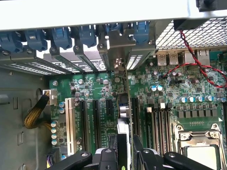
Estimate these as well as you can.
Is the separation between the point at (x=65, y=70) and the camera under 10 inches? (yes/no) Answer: yes
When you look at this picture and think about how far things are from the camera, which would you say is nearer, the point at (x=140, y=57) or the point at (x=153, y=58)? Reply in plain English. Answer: That would be the point at (x=140, y=57).
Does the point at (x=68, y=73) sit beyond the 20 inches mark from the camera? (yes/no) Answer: no
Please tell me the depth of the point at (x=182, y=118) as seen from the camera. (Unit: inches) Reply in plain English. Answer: Approximately 8.7 inches.
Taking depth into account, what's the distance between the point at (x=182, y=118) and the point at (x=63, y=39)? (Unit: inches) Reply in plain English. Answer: Roughly 8.1 inches.
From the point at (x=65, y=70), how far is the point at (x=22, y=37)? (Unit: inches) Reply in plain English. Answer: Straight line: 3.4 inches.
